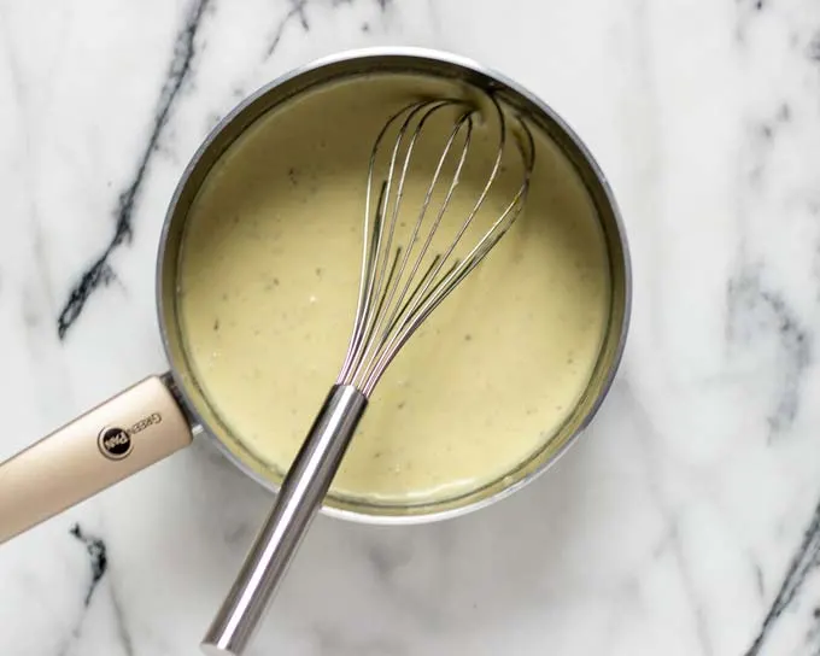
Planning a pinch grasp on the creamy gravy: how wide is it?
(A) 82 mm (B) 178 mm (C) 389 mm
B
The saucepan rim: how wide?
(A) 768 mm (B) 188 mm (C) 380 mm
B
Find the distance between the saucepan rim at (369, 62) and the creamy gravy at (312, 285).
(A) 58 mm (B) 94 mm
B
